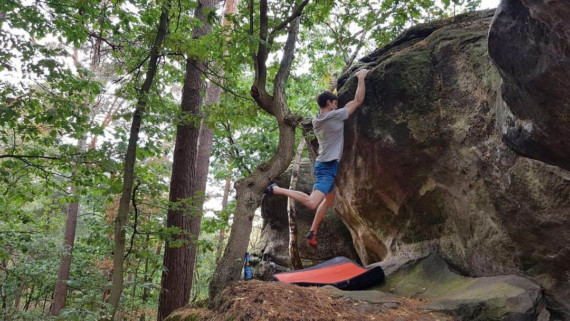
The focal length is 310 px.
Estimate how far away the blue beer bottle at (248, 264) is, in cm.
409.4
